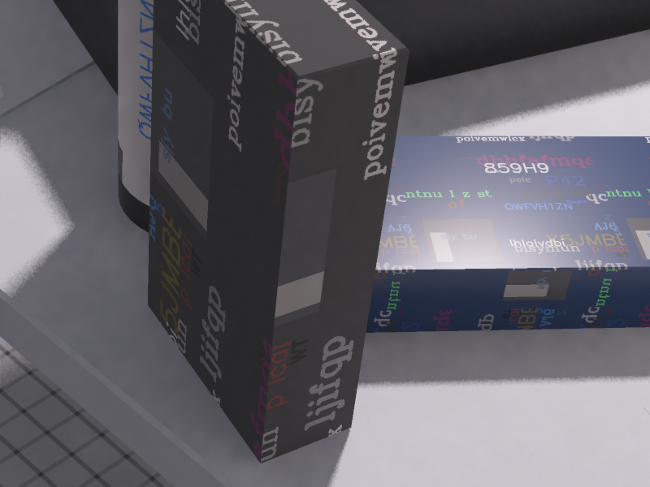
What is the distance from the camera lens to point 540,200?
621 millimetres

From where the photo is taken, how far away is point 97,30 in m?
0.708

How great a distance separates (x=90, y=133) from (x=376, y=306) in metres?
0.176

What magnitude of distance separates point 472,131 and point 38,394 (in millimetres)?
830

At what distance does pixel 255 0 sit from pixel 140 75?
0.136m

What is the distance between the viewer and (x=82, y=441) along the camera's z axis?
1398 mm

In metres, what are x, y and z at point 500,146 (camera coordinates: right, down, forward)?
(0.077, -0.043, 0.647)

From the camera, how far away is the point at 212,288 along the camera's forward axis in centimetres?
53.4

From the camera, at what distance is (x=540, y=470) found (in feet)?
1.816

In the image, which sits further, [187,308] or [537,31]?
[537,31]

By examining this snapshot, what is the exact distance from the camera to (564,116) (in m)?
0.729

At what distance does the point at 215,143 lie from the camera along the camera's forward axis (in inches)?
19.49

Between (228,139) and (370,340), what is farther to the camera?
(370,340)

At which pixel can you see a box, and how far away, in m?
(270, 202), 0.471 m

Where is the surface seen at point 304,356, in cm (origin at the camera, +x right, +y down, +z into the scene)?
(-0.7, 4.0, 51.6)

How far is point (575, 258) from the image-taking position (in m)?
0.595

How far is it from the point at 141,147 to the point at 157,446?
0.126 metres

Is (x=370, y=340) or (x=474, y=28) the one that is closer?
(x=370, y=340)
